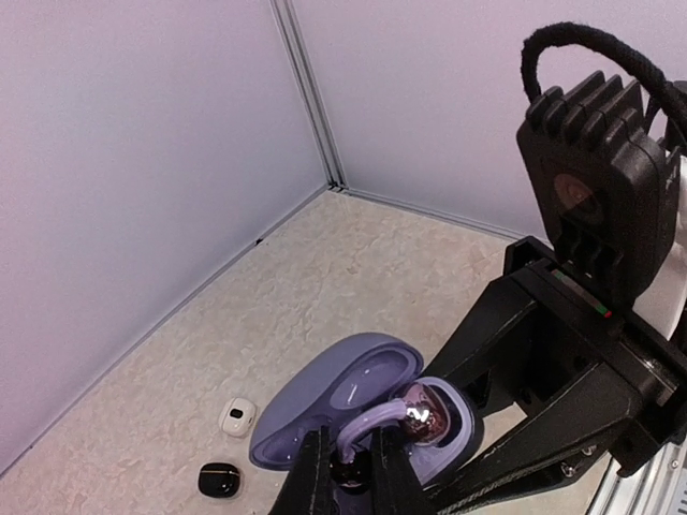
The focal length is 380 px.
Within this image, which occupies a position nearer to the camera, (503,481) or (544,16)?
(503,481)

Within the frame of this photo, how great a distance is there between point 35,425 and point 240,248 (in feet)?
1.92

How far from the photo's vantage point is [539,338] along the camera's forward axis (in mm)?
126

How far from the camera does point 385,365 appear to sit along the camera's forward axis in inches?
4.02

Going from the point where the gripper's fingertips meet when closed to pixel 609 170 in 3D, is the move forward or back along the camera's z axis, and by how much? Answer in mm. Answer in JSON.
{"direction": "back", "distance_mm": 36}

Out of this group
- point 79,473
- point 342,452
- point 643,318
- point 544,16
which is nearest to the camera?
point 342,452

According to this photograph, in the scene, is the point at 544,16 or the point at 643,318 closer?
the point at 643,318

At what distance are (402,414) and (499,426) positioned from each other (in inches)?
14.12

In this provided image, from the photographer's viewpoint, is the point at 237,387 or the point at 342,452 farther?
the point at 237,387

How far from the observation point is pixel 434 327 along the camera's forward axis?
19.83 inches

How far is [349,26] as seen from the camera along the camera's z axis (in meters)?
0.61

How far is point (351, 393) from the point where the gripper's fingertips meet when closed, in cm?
1.5

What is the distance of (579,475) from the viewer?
0.11 metres

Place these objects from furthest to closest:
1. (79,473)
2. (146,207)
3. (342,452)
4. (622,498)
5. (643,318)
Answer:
(146,207)
(79,473)
(622,498)
(643,318)
(342,452)

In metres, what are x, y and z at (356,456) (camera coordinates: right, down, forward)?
(0.003, 0.046, 0.080)

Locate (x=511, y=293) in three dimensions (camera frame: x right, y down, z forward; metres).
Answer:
(0.060, 0.013, 0.128)

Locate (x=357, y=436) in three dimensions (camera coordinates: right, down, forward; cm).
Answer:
(0.3, 4.3, 8.6)

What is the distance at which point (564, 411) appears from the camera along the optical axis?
0.09 metres

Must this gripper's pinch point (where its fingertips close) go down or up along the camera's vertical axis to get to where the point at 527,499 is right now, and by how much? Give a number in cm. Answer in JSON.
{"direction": "down", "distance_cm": 19.6}

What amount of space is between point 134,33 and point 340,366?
2.155 ft

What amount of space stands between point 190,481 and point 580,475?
0.46 m

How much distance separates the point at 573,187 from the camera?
0.07 m

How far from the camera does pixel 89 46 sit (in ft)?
1.44

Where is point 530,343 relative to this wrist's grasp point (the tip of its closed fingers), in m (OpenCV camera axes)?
(0.070, -0.018, 0.037)

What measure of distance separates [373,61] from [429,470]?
2.262ft

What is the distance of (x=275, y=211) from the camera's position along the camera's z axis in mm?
829

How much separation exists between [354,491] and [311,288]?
56.7cm
